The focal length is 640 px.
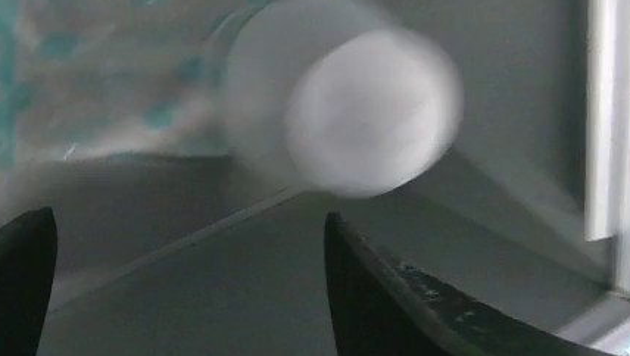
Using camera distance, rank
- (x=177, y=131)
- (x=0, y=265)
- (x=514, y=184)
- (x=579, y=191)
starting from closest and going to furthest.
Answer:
(x=0, y=265), (x=579, y=191), (x=514, y=184), (x=177, y=131)

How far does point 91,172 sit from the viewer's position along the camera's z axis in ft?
0.638

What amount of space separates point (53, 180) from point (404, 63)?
11.0 centimetres

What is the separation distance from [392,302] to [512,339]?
0.063 ft

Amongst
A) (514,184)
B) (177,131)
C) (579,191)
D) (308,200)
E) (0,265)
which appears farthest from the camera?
(308,200)

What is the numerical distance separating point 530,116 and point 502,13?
0.027 meters

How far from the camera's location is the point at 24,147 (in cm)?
17.9

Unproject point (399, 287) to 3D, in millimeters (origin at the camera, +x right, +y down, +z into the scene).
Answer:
(12, 17, 101)

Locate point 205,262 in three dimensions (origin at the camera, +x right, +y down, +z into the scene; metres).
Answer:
(-0.038, 0.029, 0.214)

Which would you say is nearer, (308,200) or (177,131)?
(177,131)

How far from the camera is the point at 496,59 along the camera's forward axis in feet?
0.559

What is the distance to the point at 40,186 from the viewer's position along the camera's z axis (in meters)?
0.186

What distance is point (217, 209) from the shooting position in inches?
8.94

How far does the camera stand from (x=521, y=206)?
18.6 cm

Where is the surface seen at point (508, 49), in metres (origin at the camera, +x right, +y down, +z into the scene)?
(0.047, -0.032, 0.166)

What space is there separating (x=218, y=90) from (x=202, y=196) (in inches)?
1.51

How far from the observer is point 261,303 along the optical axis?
192 mm

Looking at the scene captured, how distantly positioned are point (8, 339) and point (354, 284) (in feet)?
0.210

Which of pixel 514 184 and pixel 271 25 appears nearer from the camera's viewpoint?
pixel 514 184

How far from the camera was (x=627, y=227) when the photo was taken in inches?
6.37

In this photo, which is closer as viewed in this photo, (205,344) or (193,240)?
(205,344)

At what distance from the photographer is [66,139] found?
0.185 meters

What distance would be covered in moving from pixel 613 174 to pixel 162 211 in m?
0.133
